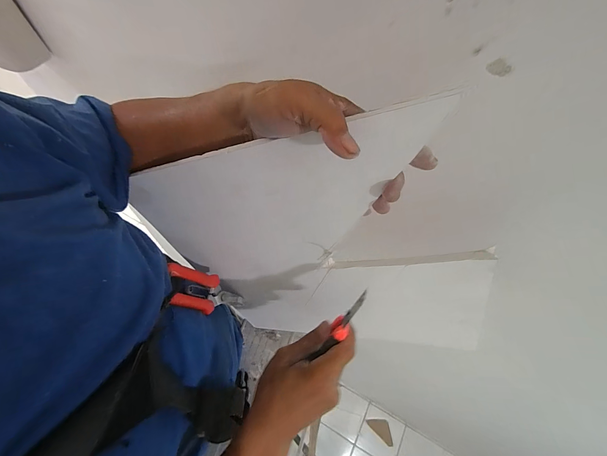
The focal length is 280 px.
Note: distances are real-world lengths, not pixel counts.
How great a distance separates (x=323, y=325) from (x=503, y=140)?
0.272 meters

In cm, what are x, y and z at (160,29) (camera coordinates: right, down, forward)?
(-20.8, -28.9, 41.0)

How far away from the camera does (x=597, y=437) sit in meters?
1.619

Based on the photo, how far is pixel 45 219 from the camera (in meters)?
0.190

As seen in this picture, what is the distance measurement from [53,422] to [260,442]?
7.52 inches

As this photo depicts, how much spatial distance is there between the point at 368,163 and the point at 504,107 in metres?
0.147

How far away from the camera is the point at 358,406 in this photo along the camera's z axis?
2.006 m

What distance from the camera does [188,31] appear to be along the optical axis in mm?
402

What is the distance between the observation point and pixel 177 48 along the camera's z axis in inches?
16.89

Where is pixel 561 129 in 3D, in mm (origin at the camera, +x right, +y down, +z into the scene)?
(235, -90, 256)

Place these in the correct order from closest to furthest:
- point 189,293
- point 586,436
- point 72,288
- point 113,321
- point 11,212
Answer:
point 11,212
point 72,288
point 113,321
point 189,293
point 586,436

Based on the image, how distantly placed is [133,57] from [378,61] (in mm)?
425

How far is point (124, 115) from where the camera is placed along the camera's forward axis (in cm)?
30.5

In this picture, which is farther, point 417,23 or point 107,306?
point 417,23

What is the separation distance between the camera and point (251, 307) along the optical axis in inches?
19.18

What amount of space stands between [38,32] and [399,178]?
2.467 feet

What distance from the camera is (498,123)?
274 millimetres

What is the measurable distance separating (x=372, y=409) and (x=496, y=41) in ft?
7.636

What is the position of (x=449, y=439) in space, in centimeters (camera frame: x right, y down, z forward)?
(97.7, 140.7, 187.9)

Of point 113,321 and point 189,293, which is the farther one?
point 189,293

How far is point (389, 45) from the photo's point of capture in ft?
0.867

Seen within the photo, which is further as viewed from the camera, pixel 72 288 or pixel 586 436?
pixel 586 436

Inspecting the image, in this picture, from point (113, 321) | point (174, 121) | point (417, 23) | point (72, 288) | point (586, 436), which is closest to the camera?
point (72, 288)
